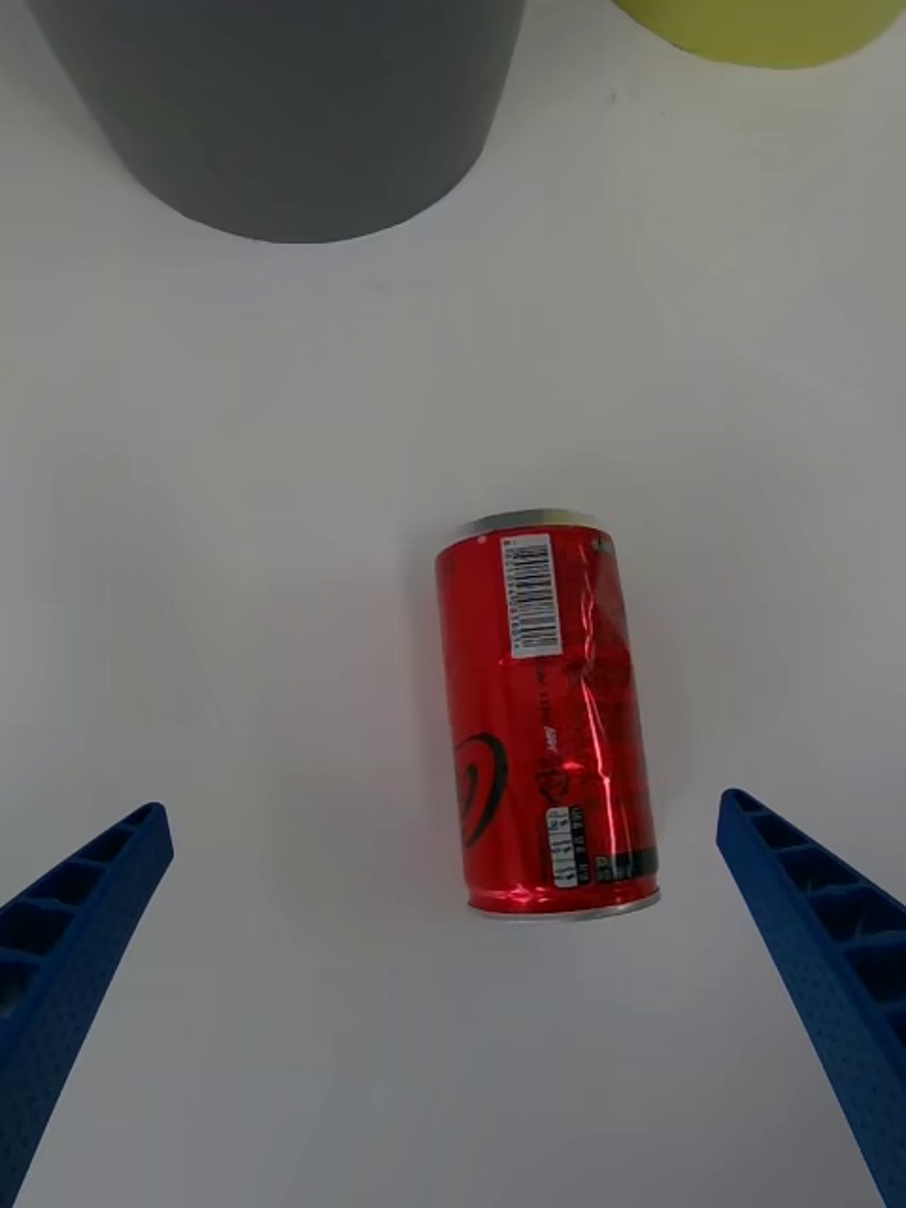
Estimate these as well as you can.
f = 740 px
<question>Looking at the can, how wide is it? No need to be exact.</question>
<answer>Roughly 5cm</answer>
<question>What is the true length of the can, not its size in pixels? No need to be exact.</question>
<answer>Roughly 10cm</answer>
